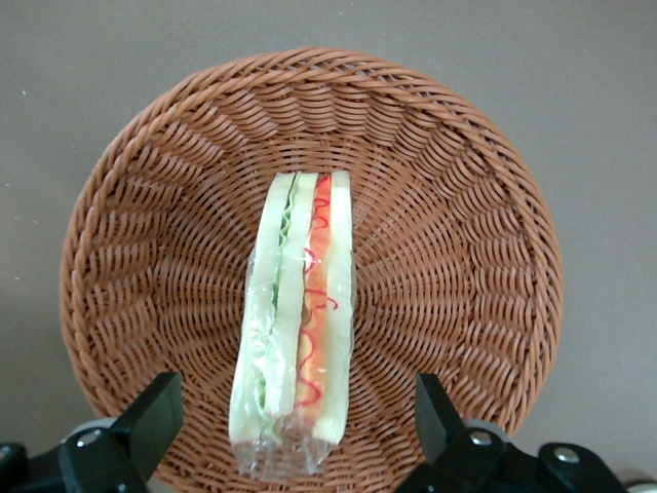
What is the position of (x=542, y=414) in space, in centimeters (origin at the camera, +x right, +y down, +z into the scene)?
(16.4, 12.6, 30.8)

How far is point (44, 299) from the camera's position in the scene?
0.283m

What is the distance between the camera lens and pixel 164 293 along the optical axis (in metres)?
0.268

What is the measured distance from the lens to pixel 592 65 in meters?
0.263

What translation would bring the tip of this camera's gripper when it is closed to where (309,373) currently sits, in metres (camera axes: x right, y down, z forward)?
(0.003, 0.000, 0.008)

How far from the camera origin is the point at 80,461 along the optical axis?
0.316ft

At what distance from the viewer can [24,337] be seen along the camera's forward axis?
0.944 ft

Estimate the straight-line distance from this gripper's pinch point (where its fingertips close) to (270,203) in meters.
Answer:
0.100

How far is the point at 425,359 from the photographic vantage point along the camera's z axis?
28.0cm

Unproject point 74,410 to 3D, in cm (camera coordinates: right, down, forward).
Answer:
(-19.4, 12.0, 29.9)

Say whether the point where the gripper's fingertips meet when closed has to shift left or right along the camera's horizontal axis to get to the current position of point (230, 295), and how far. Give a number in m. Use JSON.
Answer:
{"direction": "left", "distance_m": 0.056}

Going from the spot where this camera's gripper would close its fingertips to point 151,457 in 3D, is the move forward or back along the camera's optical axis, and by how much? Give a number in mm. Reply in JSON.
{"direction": "back", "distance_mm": 40}

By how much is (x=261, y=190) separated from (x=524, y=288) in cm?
17.3

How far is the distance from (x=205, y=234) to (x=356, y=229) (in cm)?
9.9

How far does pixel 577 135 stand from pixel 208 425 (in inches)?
12.75

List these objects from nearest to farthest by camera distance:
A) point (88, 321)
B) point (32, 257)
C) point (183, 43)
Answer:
point (88, 321) < point (183, 43) < point (32, 257)

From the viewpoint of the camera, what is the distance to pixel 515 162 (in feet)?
0.710

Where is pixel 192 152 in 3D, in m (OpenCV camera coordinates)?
(-0.083, -0.059, 0.236)

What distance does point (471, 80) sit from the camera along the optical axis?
0.863 feet

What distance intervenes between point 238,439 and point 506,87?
26.3 centimetres

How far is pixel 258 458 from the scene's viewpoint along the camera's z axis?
6.37 inches

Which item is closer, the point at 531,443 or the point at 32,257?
the point at 32,257

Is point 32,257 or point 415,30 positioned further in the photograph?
point 32,257

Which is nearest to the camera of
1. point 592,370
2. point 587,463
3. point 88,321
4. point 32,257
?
point 587,463

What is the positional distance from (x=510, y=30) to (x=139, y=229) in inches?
10.65

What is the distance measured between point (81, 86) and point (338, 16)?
0.568 ft

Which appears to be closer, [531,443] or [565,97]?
[565,97]
